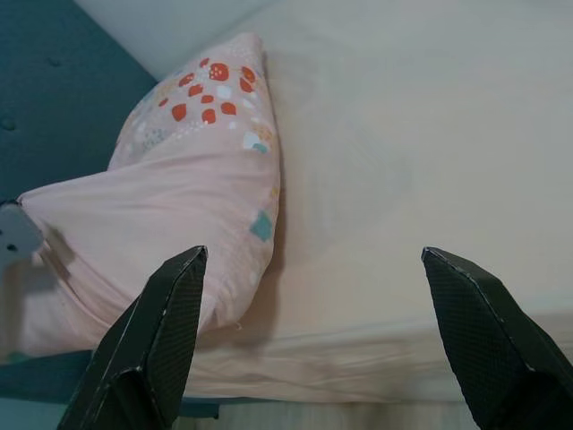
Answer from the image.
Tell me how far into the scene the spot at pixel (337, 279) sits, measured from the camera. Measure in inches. The camera is 16.5 inches from the spot at pixel (337, 279).
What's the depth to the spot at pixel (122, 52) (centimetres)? Roughly 97.6 centimetres.
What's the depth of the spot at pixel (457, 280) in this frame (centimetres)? Approximately 9.2 centimetres.
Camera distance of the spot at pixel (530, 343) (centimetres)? I'd say 7.0 centimetres.
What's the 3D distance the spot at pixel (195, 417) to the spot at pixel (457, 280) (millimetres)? roughly 1068 millimetres
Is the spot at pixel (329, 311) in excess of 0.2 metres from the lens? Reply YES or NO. YES
